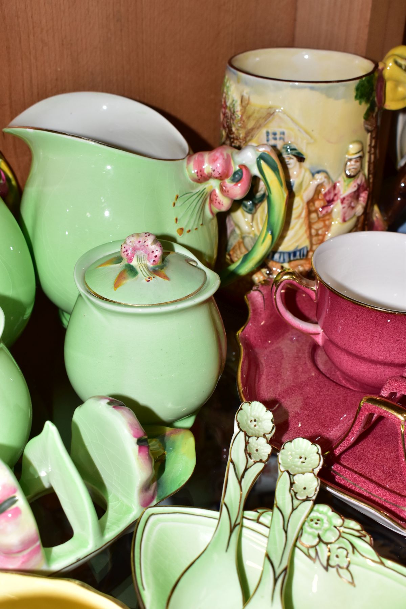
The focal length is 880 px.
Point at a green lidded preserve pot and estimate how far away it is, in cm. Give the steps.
Position in the image: (147, 329)
Edges: (127, 238), (172, 424)
Apparent size = √((172 − 127)² + (424 − 238)²) = 191 px
Real size ≈ 10.6 cm
Distance from the camera = focal length × real size / apparent size = 880 × 10.6 / 191 = 48.8 cm
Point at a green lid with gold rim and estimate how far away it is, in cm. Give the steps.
Position in the image: (144, 274)
Edges: (84, 274), (205, 274)
Apparent size = 205 − 84 = 121 px
Real size ≈ 6.6 cm
Distance from the camera = focal length × real size / apparent size = 880 × 6.6 / 121 = 48.0 cm
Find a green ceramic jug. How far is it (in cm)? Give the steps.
Position in the image: (129, 184)
Edges: (29, 177), (285, 199)
Apparent size = √((285 − 29)² + (199 − 177)²) = 257 px
Real size ≈ 16.0 cm
Distance from the camera = focal length × real size / apparent size = 880 × 16.0 / 257 = 54.8 cm
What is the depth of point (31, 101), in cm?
59.0
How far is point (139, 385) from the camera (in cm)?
48.5
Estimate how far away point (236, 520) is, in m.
0.46
